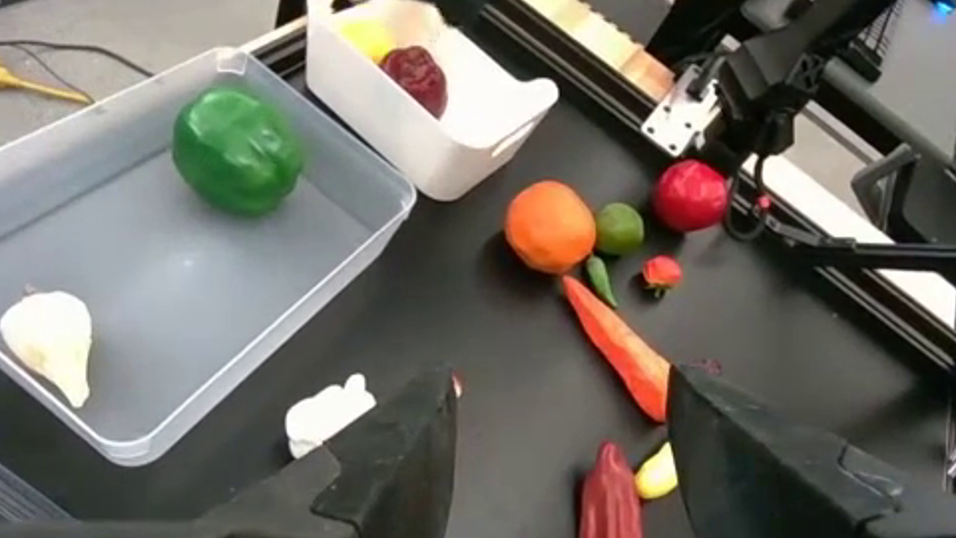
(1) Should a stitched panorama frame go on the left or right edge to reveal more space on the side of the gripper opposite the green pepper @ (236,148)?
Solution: right
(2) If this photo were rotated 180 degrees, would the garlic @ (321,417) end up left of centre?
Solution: no
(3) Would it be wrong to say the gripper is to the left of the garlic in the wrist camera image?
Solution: yes
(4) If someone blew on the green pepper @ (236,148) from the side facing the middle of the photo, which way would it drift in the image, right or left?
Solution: left
